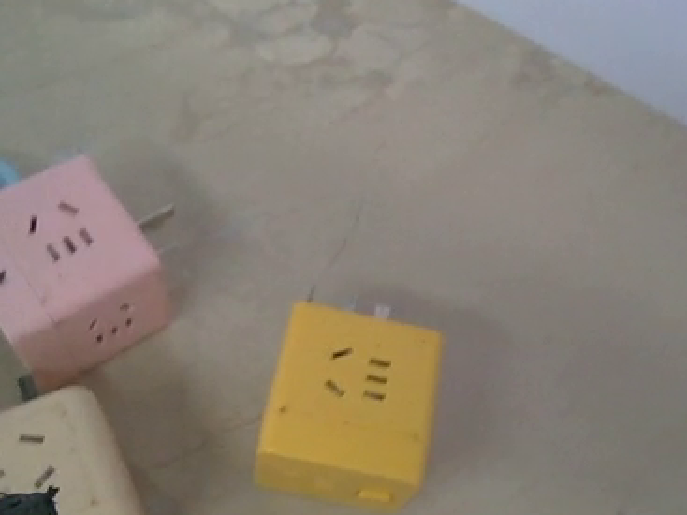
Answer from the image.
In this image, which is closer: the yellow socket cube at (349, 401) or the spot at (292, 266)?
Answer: The yellow socket cube at (349, 401)
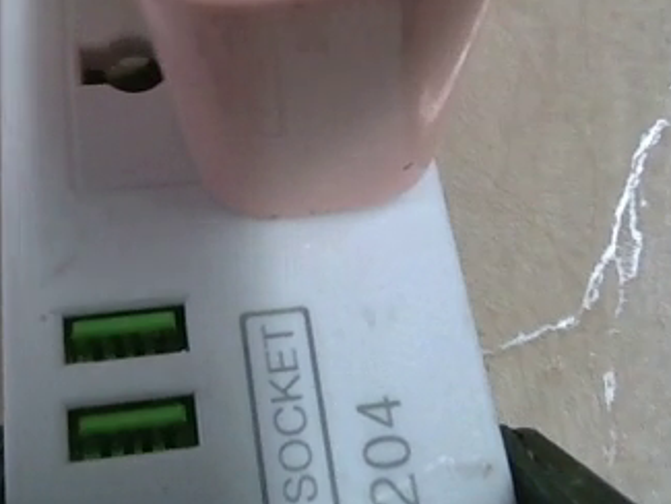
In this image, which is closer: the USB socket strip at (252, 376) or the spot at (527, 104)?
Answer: The USB socket strip at (252, 376)
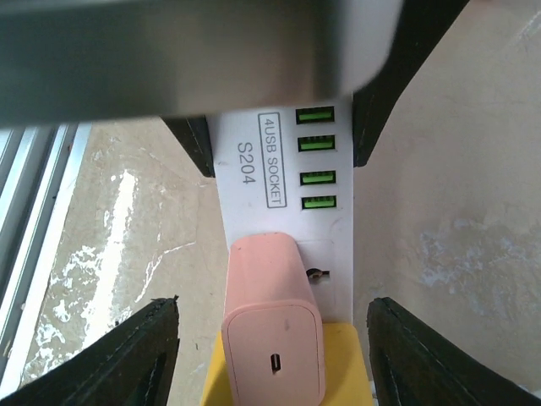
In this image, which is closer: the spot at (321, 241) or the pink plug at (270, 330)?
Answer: The pink plug at (270, 330)
